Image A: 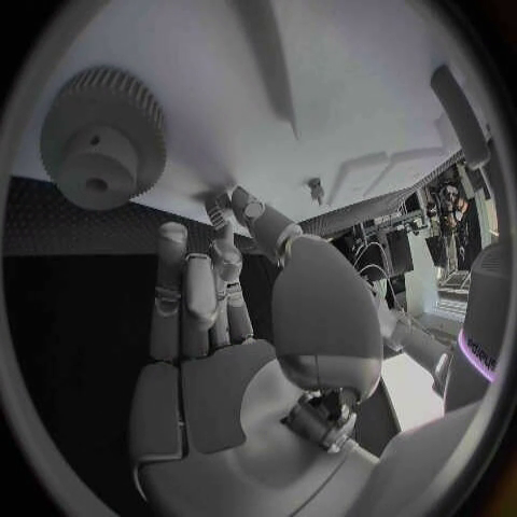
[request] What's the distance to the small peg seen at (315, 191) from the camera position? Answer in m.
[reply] 0.131
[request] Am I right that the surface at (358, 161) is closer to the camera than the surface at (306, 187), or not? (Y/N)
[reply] Y
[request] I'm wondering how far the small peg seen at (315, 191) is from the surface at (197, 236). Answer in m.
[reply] 0.167
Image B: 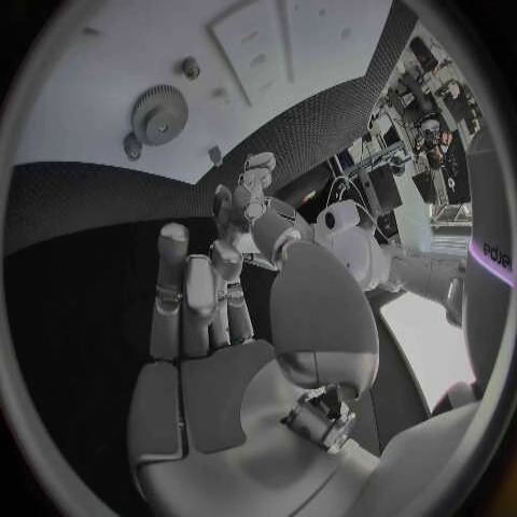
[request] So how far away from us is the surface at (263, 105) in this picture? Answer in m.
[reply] 0.168
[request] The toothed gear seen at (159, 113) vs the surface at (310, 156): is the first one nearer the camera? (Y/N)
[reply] Y
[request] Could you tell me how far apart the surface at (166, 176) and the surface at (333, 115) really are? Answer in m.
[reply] 0.367
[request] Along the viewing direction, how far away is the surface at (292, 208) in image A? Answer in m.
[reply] 0.199
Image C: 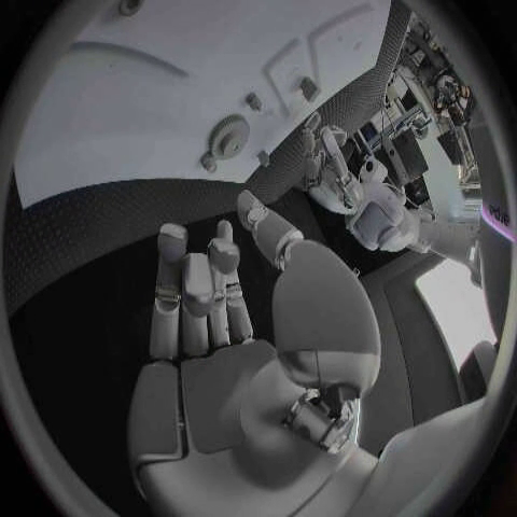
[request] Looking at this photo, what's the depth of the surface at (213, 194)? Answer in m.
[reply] 0.294
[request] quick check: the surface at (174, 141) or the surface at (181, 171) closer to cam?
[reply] surface at (174, 141)
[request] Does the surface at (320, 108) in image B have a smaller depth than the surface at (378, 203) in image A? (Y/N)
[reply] Y
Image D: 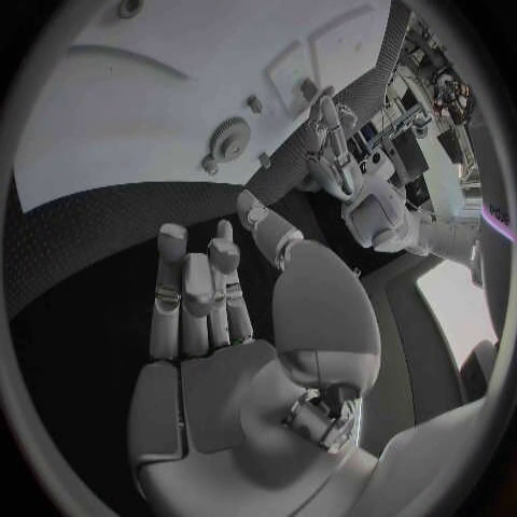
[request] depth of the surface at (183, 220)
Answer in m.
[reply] 0.286
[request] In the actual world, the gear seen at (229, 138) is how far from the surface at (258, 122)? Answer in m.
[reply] 0.061
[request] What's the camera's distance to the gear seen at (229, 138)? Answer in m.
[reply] 0.155
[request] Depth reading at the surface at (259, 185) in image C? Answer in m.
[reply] 0.422
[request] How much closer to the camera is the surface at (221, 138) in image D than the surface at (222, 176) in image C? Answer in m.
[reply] 0.106
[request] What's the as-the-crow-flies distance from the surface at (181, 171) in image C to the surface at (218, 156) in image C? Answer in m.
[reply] 0.053
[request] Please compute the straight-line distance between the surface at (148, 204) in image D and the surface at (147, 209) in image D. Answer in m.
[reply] 0.009
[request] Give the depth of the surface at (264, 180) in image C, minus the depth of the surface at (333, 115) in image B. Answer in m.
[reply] 0.167
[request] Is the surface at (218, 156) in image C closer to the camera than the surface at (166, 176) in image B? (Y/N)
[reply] Y
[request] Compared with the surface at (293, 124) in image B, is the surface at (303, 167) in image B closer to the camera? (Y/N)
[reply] N
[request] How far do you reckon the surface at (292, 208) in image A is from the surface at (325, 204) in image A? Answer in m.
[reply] 0.071
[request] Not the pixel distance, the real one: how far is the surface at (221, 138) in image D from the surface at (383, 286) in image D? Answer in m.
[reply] 3.266
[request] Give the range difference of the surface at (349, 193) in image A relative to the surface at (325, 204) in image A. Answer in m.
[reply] -0.057
